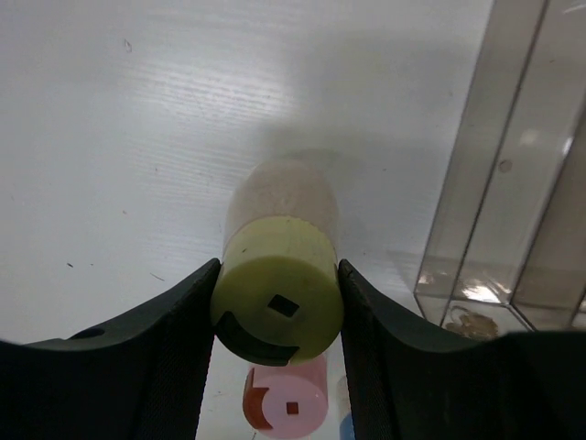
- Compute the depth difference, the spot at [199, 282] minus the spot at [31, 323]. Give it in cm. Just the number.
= -19.2
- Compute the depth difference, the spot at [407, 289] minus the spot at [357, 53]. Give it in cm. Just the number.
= 5.6
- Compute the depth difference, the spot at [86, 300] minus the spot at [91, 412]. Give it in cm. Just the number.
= 24.0
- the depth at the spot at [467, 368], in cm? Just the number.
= 4.5
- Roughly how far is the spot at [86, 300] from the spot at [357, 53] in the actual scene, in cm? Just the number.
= 28.5
